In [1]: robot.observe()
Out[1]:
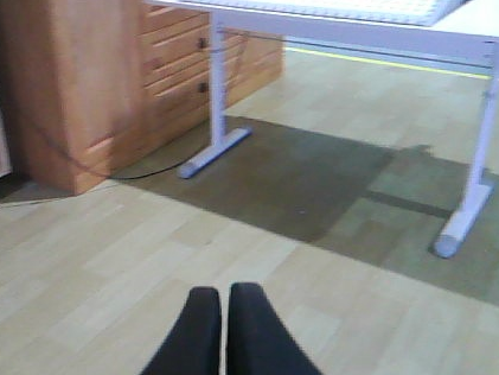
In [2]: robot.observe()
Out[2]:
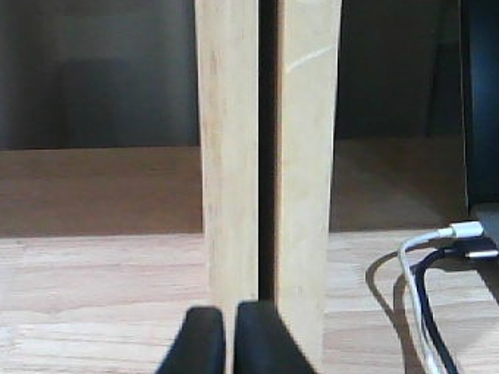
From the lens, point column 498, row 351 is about thirty-six centimetres away.
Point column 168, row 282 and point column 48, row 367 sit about eight centimetres from each other.
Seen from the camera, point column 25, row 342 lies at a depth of thirty-six centimetres.
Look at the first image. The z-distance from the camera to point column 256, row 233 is one hundred eighty-three centimetres.
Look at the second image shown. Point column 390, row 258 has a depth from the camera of forty-two centimetres.
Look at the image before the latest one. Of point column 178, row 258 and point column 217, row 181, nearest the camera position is point column 178, row 258.
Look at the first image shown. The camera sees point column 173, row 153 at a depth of two hundred thirty-one centimetres.
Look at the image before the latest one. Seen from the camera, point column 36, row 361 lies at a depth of one hundred thirty-seven centimetres.
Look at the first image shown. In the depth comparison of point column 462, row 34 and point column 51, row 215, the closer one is point column 462, row 34.
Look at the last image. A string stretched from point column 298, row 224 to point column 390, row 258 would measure nineteen centimetres.
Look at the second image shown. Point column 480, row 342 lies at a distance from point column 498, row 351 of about one centimetre.
